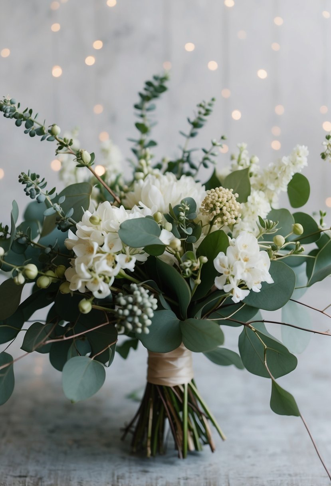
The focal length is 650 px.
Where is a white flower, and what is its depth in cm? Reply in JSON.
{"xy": [164, 191], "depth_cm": 73.4}
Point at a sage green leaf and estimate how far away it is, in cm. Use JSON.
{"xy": [211, 253], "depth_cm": 69.3}
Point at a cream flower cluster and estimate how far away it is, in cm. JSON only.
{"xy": [103, 249], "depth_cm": 64.6}
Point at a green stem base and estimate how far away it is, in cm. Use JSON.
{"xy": [177, 418], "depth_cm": 79.6}
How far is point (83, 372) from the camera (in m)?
0.65
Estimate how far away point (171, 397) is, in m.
0.80
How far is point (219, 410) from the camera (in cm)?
92.0
